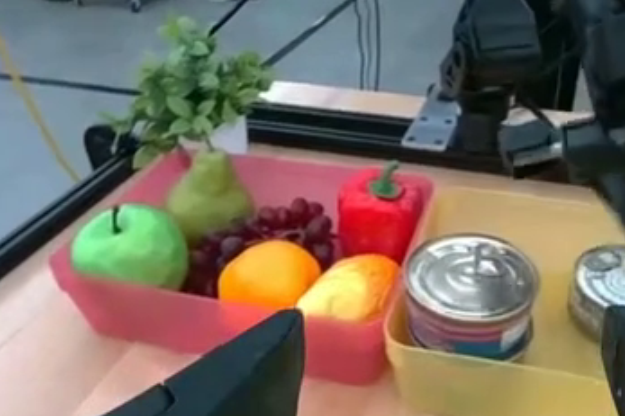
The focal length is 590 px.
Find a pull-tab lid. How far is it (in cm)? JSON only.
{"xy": [469, 272], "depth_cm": 37.0}
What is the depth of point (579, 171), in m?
0.36
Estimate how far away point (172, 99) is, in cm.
53.3
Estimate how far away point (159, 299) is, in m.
0.39
